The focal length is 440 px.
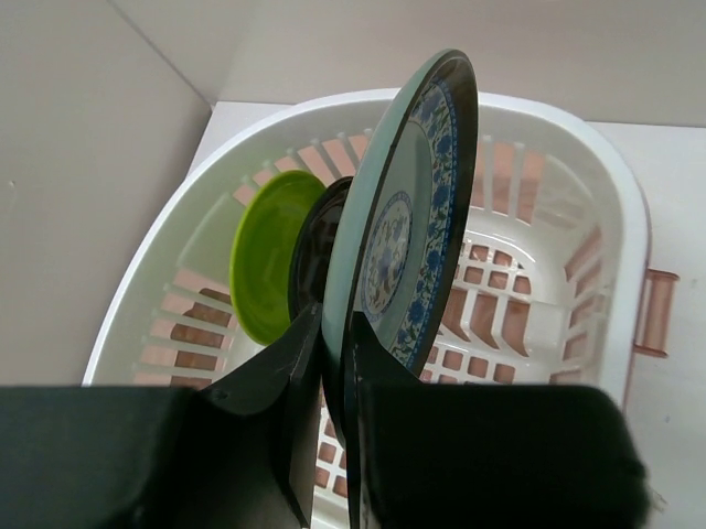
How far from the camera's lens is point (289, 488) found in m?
0.07

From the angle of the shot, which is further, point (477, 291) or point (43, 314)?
point (43, 314)

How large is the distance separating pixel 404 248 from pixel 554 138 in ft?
0.43

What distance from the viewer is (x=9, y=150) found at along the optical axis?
40.2 cm

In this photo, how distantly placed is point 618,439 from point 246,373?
0.231ft

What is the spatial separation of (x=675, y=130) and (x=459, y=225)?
29.5 centimetres

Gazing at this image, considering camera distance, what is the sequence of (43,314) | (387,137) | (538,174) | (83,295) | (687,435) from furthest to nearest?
(83,295) → (43,314) → (687,435) → (538,174) → (387,137)

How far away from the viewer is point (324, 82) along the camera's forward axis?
1.579ft

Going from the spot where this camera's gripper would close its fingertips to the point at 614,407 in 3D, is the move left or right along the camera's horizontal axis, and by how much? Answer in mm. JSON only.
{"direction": "right", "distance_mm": 27}

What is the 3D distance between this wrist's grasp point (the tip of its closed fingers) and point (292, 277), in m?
0.14

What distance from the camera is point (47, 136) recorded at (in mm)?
429

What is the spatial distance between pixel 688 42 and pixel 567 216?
15.3 cm

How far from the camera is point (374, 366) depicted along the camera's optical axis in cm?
9.3

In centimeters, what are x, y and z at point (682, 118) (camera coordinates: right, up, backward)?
(28.8, 13.1, -37.4)

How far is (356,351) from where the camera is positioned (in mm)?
103

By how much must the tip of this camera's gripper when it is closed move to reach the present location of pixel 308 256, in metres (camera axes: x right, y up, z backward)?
(-0.024, 0.025, -0.141)

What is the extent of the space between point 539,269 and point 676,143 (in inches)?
6.67

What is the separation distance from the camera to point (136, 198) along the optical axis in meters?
0.53

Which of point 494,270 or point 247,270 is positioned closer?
point 247,270

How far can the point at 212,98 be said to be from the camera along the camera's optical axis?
58.7 centimetres

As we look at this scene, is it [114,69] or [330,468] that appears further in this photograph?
[114,69]

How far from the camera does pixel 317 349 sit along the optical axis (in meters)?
0.12

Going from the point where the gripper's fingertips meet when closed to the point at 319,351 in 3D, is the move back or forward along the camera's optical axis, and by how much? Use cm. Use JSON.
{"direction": "back", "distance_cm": 2.9}

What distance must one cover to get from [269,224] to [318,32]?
20.4 cm

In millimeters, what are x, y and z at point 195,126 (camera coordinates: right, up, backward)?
(-216, 196, -594)

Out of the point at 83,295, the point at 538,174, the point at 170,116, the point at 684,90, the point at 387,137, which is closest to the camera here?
the point at 387,137

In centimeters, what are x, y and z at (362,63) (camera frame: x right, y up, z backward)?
(0.9, 20.6, -43.3)
